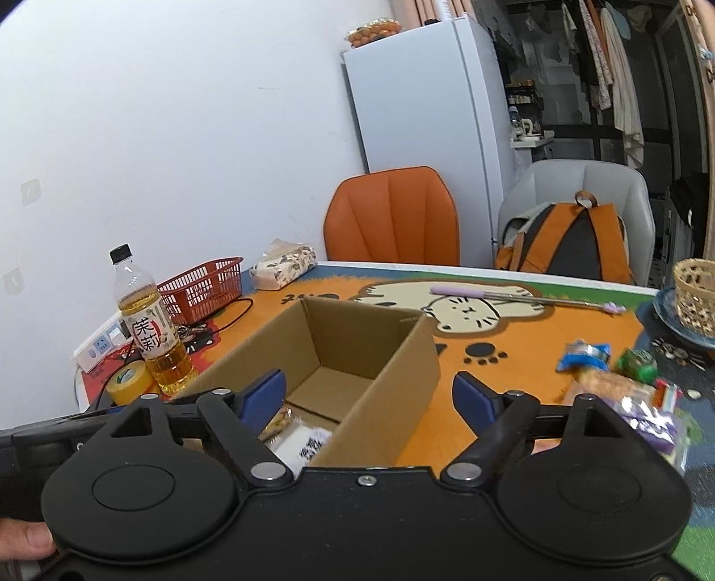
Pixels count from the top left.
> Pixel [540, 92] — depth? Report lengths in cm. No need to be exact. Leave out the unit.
240
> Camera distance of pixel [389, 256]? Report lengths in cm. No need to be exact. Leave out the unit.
122
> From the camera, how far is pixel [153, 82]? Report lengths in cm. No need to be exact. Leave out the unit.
62
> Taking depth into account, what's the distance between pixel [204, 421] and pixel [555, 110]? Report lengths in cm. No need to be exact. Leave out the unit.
344
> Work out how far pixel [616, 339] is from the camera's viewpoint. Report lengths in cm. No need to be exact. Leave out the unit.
33
